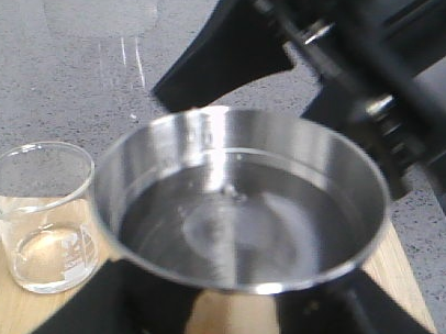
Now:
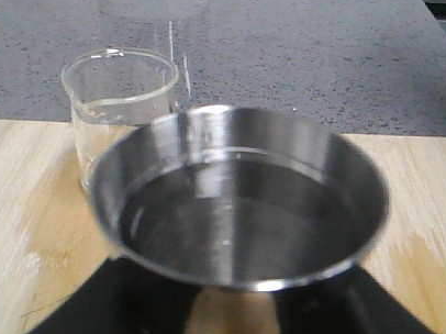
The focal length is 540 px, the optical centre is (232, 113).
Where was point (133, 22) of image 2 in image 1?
[73, 67]
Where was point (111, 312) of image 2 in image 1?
on the gripper
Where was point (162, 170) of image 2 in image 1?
moved
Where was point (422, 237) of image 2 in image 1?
hidden
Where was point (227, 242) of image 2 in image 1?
moved
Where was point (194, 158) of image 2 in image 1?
moved
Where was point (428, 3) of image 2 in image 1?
hidden
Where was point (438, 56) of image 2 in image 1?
hidden
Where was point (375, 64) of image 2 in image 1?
[303, 105]
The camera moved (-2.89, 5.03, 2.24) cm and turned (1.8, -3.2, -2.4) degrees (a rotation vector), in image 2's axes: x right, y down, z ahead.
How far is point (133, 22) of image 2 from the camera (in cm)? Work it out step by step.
Same point in image 1: (73, 67)
Lens distortion: small
Without the rotation = (73, 67) rotated by (-1.8, 3.2, 2.4) degrees = (107, 79)
Shift in y = 79 - 22 = 57 px
Pixels from centre = 79 - 113 = -34 px
Depth = (focal length * move down - pixels from centre * move ahead) / shift = (540 * 5.03 - (-34) * 2.24) / 57 = (2716.2 - (-76.16)) / 57 = 2792.36 / 57 = 49.0 cm
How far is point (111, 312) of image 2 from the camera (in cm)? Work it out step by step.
Same point in image 1: it moves with the camera, so can't triangulate
Depth by eye ~ 8.0 cm
